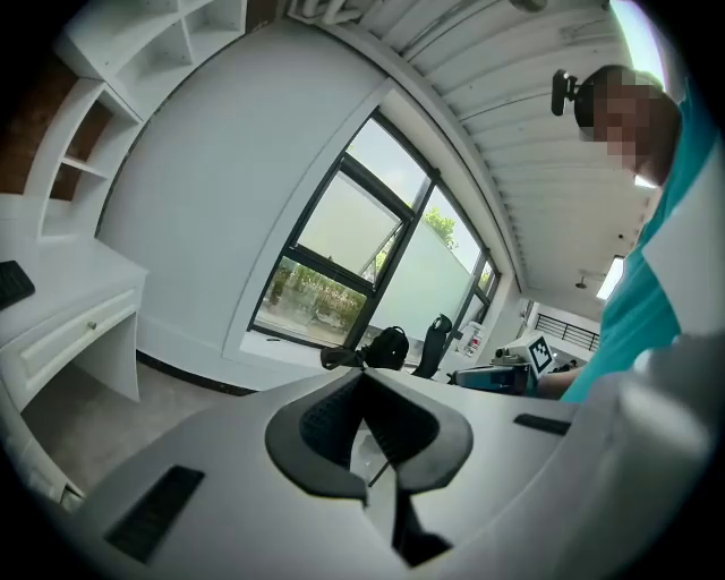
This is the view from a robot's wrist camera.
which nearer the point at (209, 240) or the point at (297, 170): The point at (209, 240)
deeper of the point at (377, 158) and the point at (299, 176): The point at (377, 158)
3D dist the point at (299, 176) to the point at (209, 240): 0.6 metres
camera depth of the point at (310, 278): 1.3 metres
